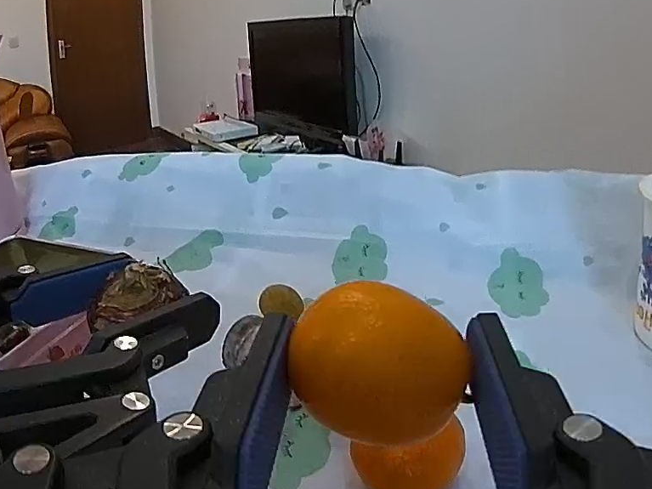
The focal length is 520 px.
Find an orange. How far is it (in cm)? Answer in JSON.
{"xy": [378, 364], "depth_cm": 9.8}
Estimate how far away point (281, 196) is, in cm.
44.8
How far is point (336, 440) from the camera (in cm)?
22.9
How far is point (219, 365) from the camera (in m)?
0.28
